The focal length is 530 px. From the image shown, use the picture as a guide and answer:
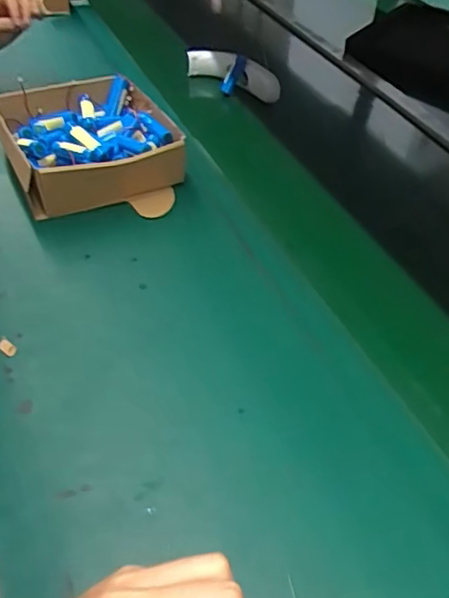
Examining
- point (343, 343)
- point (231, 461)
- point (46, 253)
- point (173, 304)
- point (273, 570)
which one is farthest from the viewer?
point (46, 253)

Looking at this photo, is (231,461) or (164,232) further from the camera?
(164,232)

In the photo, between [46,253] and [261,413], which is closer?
[261,413]

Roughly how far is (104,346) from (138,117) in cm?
44.4

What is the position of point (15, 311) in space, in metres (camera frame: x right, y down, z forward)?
(-0.229, 0.016, 0.613)

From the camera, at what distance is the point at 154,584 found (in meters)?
0.226

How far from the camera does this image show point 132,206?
780 millimetres

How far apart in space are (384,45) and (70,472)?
133.7cm

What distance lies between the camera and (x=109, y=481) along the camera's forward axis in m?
0.453

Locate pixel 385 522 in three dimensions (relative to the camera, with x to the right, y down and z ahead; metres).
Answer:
(0.136, 0.190, 0.427)

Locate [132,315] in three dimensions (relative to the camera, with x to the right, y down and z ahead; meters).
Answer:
(-0.104, 0.021, 0.616)

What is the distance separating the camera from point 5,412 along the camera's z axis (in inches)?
20.03

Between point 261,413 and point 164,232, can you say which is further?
point 164,232

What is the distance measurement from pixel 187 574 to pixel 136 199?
0.632m

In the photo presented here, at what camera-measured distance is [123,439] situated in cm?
48.9

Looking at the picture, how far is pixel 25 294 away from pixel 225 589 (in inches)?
19.81

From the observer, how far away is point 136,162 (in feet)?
2.473

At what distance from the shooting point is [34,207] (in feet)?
2.466

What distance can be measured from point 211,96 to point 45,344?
0.902 m

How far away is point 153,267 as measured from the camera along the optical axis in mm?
679

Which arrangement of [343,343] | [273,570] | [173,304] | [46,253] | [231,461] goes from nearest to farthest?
[273,570] → [231,461] → [343,343] → [173,304] → [46,253]

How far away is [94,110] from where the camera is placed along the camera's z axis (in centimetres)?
92.5
